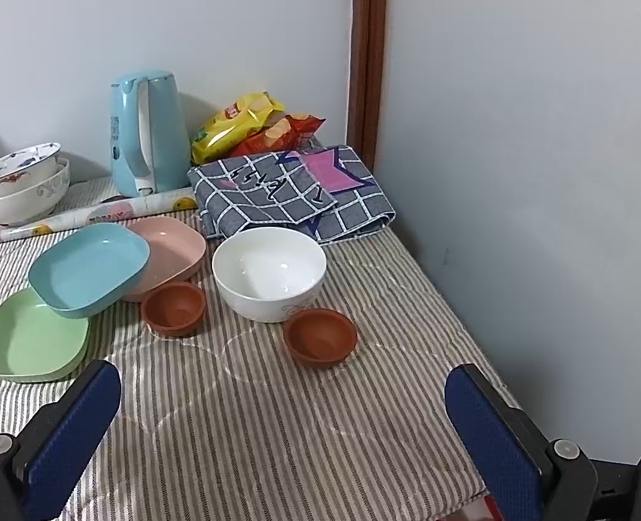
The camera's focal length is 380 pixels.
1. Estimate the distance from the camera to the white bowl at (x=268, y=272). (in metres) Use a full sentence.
The white bowl at (x=268, y=272) is at a depth of 0.443m.
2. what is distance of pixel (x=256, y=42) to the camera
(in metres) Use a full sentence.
From the lens, pixel (x=256, y=42) is about 0.639m away.
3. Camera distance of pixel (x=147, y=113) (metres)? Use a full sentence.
The camera sees pixel (x=147, y=113) at a depth of 0.503m.
